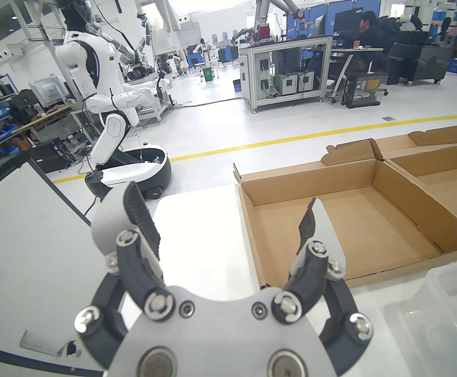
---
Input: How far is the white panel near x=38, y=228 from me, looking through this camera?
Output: 0.38 metres
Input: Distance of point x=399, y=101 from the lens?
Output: 2.34 metres
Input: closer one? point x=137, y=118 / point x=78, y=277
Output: Point x=78, y=277
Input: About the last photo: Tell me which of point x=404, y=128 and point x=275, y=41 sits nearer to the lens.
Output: Point x=404, y=128
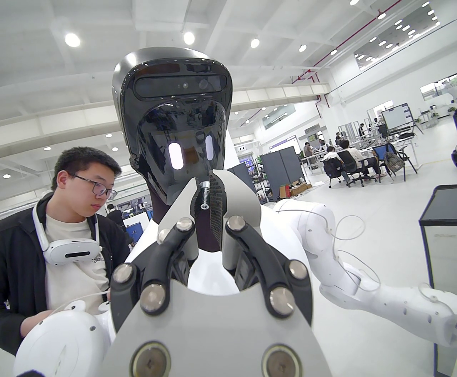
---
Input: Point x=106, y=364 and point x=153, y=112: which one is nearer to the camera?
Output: Point x=106, y=364
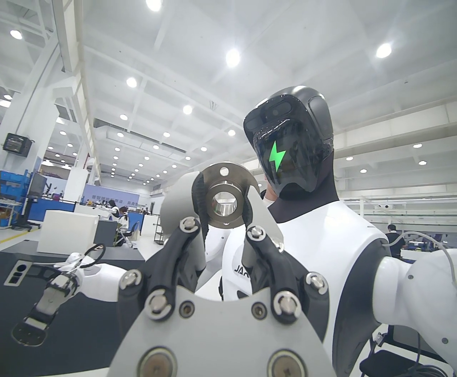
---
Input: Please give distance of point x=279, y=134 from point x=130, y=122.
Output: 7.25 metres
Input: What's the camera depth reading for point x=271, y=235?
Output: 0.09 metres
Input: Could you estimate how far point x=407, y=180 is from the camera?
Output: 4.74 metres
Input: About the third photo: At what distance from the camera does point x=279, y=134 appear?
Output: 0.34 metres
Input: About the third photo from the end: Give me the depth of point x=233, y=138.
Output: 2.24 metres
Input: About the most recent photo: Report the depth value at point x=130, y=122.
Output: 6.17 metres
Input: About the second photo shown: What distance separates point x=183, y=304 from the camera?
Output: 0.06 metres
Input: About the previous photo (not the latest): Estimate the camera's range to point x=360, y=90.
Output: 5.56 metres
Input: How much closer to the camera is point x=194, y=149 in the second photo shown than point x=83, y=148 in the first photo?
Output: 2.61 metres
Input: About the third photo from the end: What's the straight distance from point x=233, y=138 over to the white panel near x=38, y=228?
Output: 2.10 metres
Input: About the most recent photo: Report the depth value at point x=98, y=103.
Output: 5.57 metres
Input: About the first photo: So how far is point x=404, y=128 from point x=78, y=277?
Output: 2.99 metres
